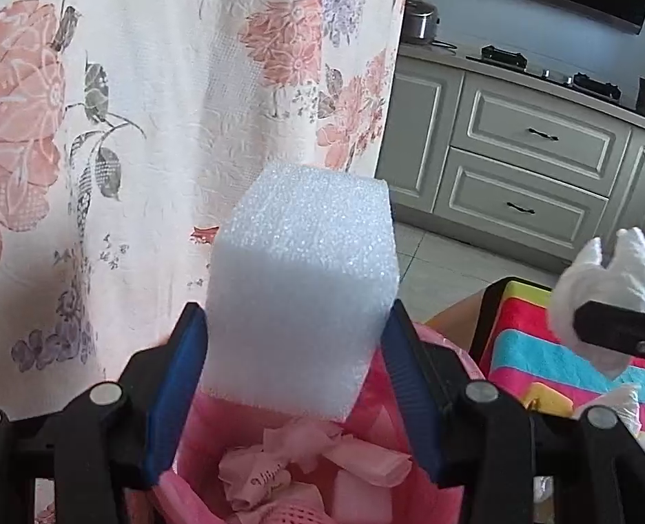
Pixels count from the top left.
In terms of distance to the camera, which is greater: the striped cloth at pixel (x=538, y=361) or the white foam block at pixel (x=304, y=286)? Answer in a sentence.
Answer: Of the striped cloth at pixel (x=538, y=361) and the white foam block at pixel (x=304, y=286), the more remote from the camera is the striped cloth.
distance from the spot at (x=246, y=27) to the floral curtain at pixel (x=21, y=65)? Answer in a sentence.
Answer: The spot at (x=246, y=27) and the floral curtain at pixel (x=21, y=65) sit about 6.3 inches from each other.
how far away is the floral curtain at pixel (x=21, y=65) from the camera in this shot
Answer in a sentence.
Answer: The camera depth at the floral curtain at pixel (x=21, y=65) is 3.8 inches.
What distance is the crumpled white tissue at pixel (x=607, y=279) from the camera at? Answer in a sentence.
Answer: From where the picture was taken, the crumpled white tissue at pixel (x=607, y=279) is about 6.6 inches away.
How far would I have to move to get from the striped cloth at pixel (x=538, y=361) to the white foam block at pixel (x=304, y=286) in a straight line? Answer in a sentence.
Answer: The vector from the striped cloth at pixel (x=538, y=361) to the white foam block at pixel (x=304, y=286) has a length of 16.2 inches.
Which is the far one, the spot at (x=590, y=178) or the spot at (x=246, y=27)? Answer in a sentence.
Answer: Of the spot at (x=590, y=178) and the spot at (x=246, y=27), the more distant from the viewpoint is the spot at (x=590, y=178).
